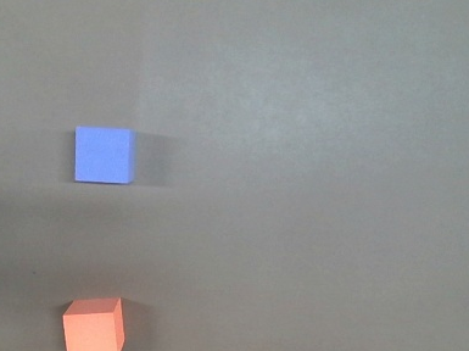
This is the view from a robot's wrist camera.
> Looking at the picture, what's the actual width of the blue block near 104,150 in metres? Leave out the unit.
0.065
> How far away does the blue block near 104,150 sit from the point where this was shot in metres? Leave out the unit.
0.523
